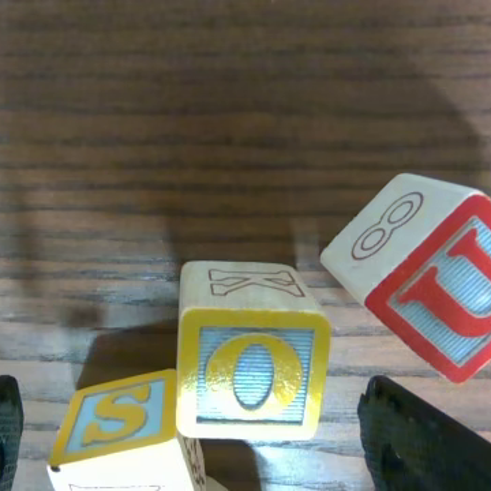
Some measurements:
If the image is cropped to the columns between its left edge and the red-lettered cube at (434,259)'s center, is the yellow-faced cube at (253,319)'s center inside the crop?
yes
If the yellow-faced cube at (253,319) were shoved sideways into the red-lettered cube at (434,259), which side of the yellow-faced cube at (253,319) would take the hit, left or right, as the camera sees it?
right
